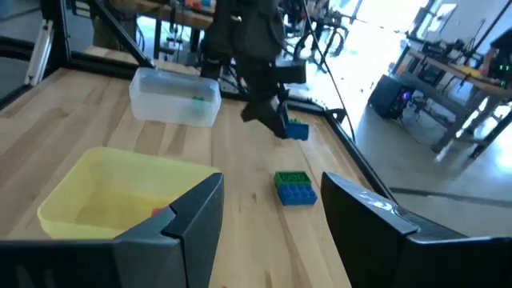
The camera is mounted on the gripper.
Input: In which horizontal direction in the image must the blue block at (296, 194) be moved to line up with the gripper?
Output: left
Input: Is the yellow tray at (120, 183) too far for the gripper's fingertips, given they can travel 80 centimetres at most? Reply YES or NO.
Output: NO
